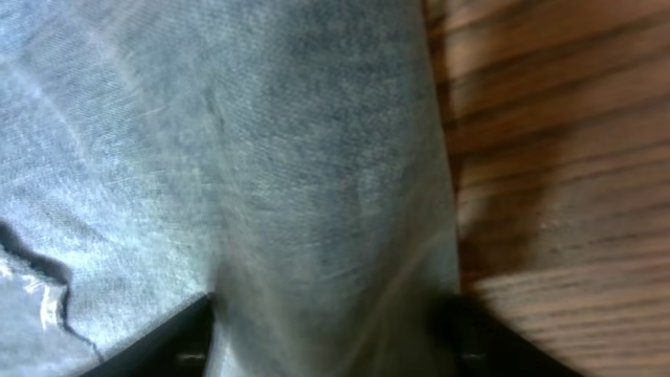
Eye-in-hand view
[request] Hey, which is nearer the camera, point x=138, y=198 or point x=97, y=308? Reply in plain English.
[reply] Point x=138, y=198, by the look of it.
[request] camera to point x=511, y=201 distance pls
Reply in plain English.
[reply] About 8.9 cm.
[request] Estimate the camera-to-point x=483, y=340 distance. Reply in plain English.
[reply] Its depth is about 7.0 cm.
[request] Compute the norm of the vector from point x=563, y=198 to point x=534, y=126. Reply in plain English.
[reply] That's roughly 2.1 cm.
